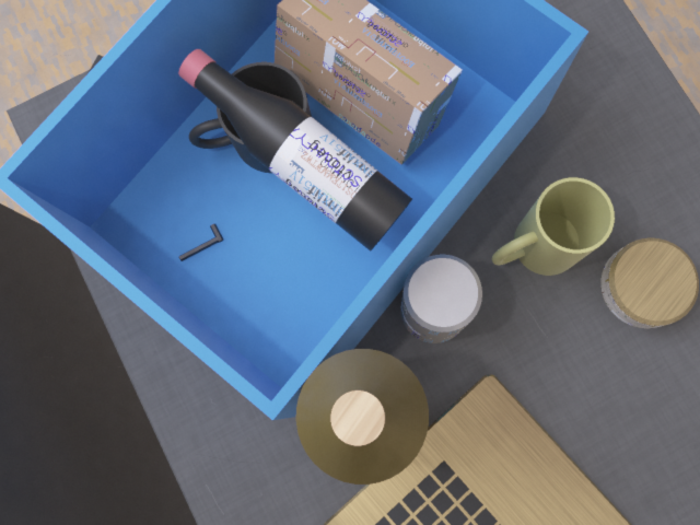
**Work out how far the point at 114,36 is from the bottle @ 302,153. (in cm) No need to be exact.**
135

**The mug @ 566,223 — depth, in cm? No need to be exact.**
73

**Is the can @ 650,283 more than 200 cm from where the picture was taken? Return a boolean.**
false

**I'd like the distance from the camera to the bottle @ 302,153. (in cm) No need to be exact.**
62

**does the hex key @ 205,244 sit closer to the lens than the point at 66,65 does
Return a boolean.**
true

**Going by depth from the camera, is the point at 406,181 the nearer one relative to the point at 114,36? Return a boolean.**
true

